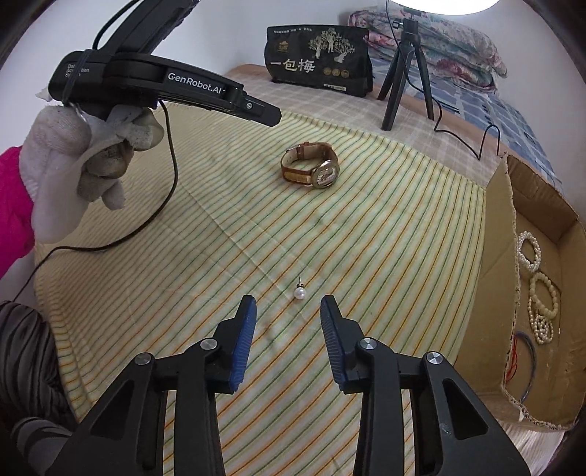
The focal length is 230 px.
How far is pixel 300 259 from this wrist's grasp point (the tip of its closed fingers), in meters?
0.050

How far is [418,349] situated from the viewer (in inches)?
4.87

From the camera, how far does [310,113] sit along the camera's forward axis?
30.6 centimetres

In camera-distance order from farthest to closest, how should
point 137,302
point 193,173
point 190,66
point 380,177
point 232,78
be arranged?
point 232,78 > point 193,173 > point 380,177 > point 137,302 > point 190,66

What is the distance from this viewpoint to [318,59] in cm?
33.4

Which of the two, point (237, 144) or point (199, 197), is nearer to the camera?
point (199, 197)

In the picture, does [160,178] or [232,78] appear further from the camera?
[232,78]

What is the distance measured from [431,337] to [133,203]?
33.4 centimetres

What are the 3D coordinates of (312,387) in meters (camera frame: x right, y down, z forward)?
(0.015, 0.090, 0.120)

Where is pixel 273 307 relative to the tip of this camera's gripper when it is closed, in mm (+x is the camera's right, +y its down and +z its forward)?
(-11, 8, 23)

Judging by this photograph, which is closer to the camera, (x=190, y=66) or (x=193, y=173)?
(x=190, y=66)

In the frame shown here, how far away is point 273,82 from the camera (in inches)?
16.59

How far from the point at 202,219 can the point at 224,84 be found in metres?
0.129

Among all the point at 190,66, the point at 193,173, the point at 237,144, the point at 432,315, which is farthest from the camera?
the point at 237,144

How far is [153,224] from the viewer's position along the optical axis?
207 mm

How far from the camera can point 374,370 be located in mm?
62

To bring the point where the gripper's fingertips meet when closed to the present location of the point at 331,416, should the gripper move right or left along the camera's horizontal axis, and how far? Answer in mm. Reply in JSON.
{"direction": "right", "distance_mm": 26}

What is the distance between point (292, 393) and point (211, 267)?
112 mm

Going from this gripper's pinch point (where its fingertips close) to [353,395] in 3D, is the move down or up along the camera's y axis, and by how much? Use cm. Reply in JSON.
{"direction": "down", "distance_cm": 5.9}

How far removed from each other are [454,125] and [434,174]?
218 millimetres

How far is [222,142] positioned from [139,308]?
9.09 inches

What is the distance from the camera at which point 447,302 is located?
5.41 inches

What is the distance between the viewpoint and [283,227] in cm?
18.8

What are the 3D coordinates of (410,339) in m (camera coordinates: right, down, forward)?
(0.084, 0.066, 0.129)

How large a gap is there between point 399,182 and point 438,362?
193mm

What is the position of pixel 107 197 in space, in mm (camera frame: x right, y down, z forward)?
(-139, -36, 130)

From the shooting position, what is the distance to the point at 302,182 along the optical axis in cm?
21.2
